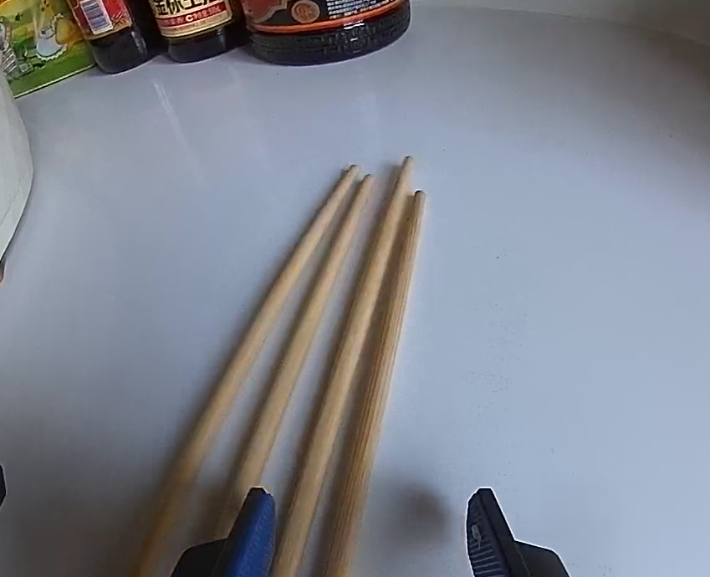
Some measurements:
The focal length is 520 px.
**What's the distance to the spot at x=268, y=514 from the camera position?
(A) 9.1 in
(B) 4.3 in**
B

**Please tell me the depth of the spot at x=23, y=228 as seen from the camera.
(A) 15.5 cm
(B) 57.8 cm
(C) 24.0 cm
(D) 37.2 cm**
C

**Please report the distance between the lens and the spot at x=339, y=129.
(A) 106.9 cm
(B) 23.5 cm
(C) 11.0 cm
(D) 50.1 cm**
B

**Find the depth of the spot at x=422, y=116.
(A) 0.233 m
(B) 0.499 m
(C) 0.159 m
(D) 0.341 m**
A

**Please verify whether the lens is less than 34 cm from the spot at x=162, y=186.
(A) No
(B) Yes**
B

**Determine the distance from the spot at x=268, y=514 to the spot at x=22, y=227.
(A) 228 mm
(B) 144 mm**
A

